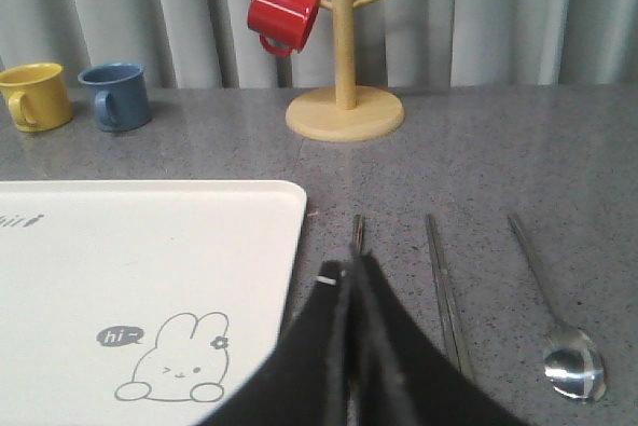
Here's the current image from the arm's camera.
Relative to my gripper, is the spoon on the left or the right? right
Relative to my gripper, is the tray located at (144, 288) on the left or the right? left
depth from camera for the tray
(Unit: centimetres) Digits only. 40.6
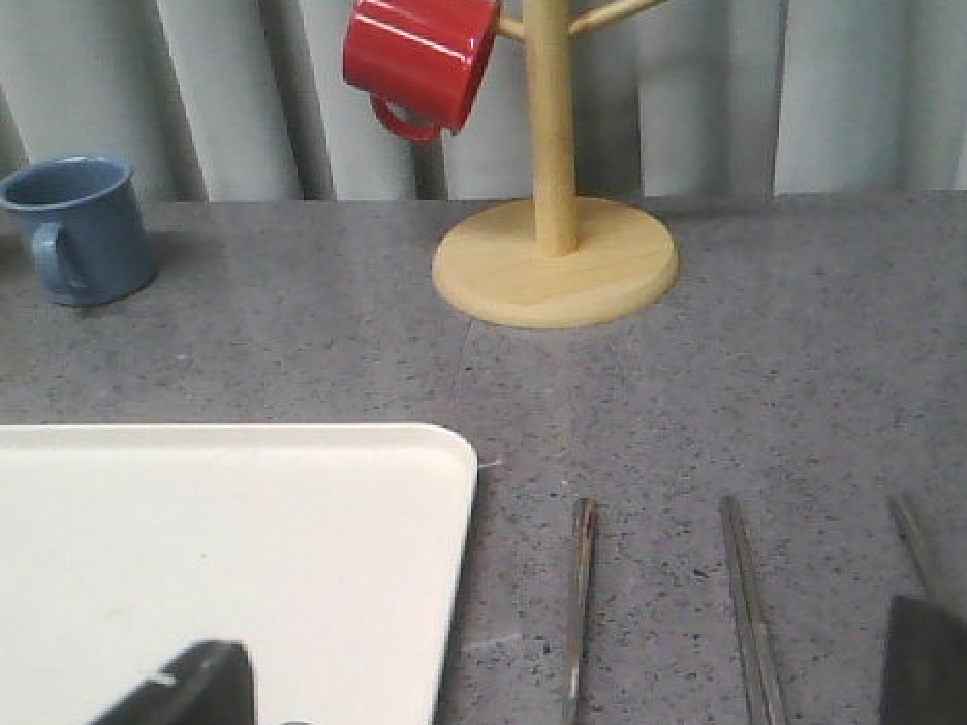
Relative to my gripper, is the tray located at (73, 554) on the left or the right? left
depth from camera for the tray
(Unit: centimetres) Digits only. 43.1
